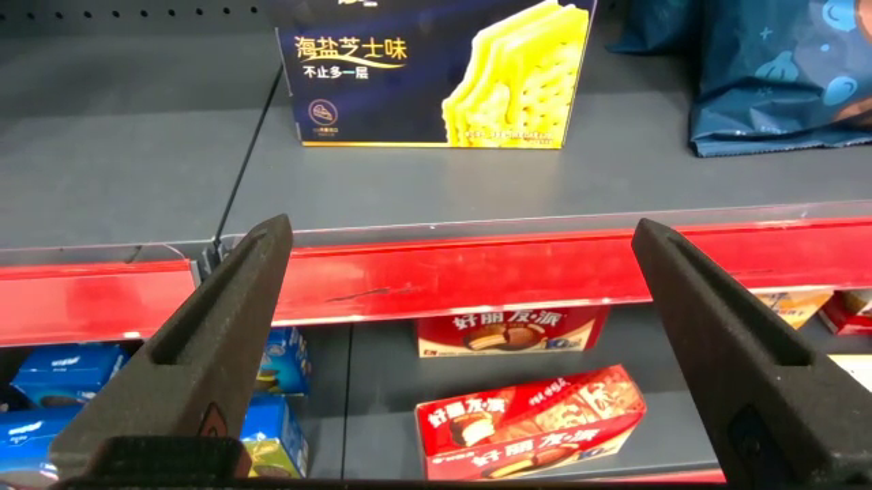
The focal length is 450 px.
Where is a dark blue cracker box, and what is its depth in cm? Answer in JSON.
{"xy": [436, 68], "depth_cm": 25.3}
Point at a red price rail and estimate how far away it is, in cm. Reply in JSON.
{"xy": [451, 272], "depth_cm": 24.1}
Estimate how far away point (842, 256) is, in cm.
25.1
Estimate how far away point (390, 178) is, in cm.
26.7
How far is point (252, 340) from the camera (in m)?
0.10
